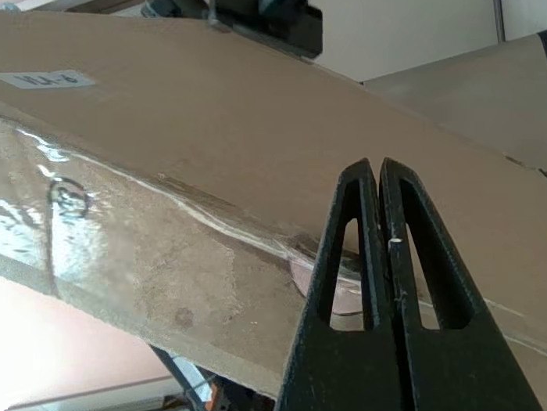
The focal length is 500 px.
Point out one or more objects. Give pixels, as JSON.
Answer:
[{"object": "small white sticker", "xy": [41, 78]}]

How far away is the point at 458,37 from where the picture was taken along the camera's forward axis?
969 mm

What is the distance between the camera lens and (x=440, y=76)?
71.8 cm

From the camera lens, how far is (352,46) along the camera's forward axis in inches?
39.71

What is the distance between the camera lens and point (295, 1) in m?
0.451

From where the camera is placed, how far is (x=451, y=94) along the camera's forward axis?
2.355 ft
